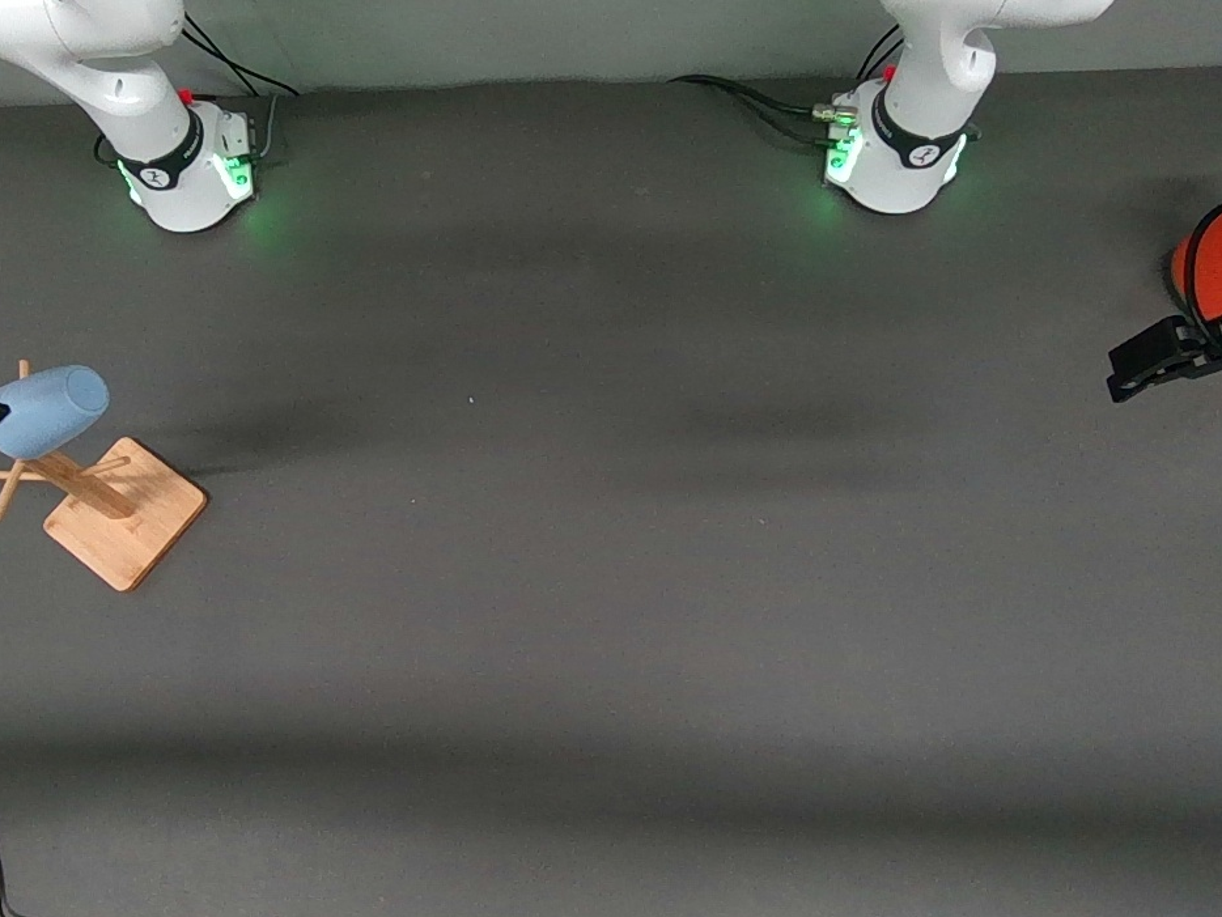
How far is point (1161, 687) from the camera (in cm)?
98.2
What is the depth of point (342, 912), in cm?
94.1
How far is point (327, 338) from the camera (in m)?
1.195
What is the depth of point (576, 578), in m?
1.062
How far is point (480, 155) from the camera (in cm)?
128.2
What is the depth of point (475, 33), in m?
1.260
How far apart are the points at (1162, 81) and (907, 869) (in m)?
1.213
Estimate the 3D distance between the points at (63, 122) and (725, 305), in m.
1.070
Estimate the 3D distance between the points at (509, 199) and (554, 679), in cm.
69.1
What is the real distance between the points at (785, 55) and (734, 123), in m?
0.135
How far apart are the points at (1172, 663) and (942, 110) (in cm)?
71.2
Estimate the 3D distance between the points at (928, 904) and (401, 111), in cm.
126.7
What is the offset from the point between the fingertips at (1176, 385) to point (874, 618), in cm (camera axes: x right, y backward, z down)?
-7.4, -37.6, 24.2
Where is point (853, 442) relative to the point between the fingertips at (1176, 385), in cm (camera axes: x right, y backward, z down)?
-6.7, -45.7, 2.9
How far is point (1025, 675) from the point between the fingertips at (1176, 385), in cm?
46.8
